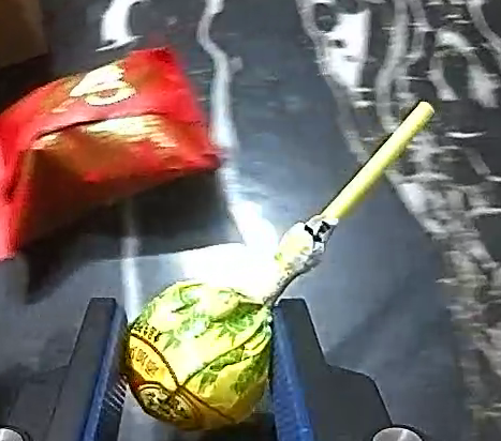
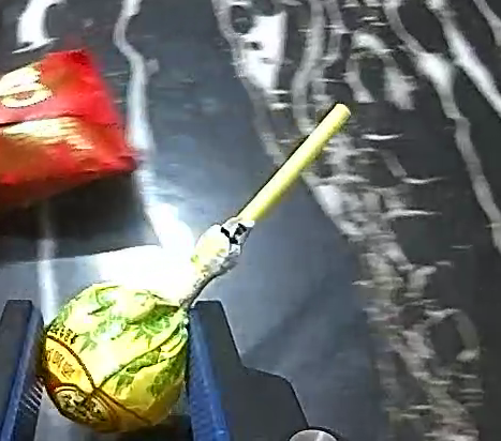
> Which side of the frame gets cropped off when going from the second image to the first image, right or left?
right
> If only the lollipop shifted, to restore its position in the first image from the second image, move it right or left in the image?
right
